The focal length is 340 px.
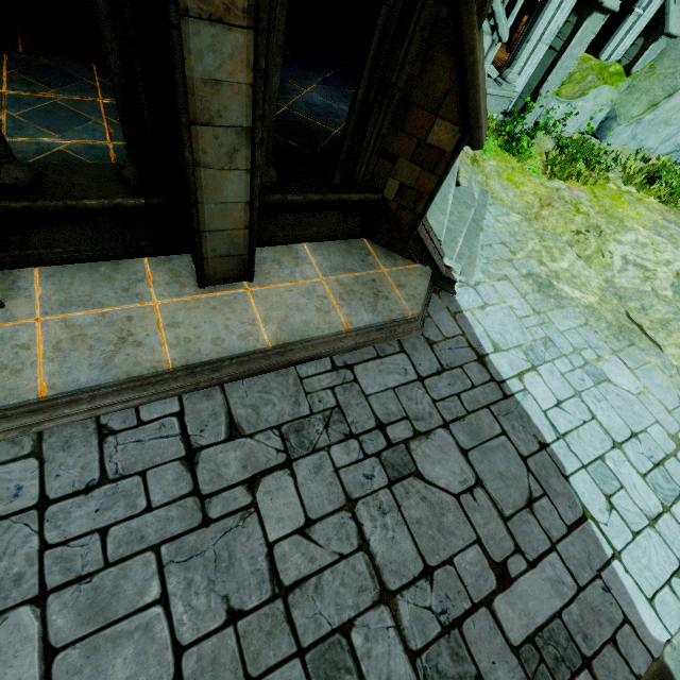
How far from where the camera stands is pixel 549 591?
149 inches

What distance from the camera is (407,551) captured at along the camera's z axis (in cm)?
362

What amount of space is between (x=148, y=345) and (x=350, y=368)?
8.12 ft

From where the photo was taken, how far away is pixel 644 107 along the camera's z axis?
9.86m

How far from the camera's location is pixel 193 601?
2.95 m

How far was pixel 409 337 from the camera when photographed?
530 centimetres

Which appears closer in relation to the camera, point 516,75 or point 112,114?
point 112,114

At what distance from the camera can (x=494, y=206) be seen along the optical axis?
8.46 metres

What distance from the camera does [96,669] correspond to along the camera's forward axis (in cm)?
259

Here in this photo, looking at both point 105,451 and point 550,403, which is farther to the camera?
point 550,403

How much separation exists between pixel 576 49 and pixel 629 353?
764 cm

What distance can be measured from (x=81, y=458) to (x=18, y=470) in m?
0.48

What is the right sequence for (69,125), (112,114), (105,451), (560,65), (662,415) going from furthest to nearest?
(560,65)
(662,415)
(112,114)
(69,125)
(105,451)

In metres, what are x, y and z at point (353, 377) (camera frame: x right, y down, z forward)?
(0.18, 0.51, 4.63)

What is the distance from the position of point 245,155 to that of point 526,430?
5.05m

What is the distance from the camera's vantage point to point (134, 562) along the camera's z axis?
299 centimetres

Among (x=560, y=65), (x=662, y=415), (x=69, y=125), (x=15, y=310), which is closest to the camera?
(x=15, y=310)

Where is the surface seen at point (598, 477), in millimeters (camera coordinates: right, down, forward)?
(3668, 1951, 4820)

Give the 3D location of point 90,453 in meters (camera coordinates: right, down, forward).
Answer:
(-2.45, 1.11, 3.34)

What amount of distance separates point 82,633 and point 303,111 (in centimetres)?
798

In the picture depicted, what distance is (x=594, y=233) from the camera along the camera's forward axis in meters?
8.51

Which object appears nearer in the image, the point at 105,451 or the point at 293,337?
the point at 105,451

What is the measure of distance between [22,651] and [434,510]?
3.75 meters
